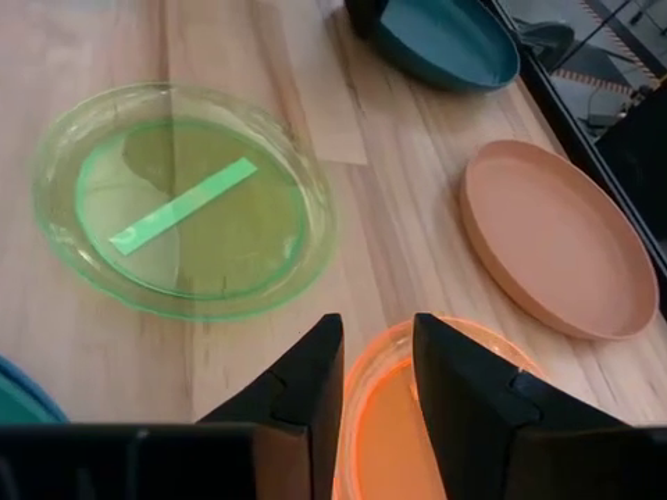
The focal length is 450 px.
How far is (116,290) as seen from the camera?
0.211 metres

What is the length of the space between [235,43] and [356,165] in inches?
5.27

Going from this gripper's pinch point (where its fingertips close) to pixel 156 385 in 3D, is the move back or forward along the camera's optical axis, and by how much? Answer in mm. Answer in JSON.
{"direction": "forward", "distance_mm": 88}

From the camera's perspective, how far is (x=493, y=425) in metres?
0.066

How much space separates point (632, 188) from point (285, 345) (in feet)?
7.955

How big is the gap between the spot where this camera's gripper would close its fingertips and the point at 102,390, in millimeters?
140

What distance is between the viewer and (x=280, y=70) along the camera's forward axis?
1.145ft

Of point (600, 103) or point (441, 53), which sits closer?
point (441, 53)

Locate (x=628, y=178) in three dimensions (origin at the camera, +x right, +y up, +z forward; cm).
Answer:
(142.1, 34.4, 212.9)

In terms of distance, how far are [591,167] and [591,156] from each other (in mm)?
12

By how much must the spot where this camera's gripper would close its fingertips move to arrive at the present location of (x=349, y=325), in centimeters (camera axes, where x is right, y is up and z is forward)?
(-0.4, -2.3, 14.2)

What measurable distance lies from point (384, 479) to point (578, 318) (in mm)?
206

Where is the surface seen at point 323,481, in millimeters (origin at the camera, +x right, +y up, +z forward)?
(-2, -35, 68)

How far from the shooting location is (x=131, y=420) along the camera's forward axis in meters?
0.186

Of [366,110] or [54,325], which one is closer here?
[54,325]

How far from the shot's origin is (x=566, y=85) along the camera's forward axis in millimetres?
2713

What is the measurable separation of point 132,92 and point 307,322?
178 mm

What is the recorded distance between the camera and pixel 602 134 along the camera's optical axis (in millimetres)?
2507

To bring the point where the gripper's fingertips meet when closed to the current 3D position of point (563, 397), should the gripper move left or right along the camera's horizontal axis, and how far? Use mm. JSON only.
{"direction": "right", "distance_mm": 22}

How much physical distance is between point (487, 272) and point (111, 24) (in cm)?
30.8

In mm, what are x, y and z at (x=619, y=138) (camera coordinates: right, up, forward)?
(1404, 549, 2177)

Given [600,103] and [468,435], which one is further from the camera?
[600,103]

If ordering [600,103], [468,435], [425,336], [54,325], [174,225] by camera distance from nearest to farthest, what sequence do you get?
[468,435], [425,336], [54,325], [174,225], [600,103]

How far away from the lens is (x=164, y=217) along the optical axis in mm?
242

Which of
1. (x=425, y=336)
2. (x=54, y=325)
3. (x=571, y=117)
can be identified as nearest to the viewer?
(x=425, y=336)

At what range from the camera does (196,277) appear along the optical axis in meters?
0.231

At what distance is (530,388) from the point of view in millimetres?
69
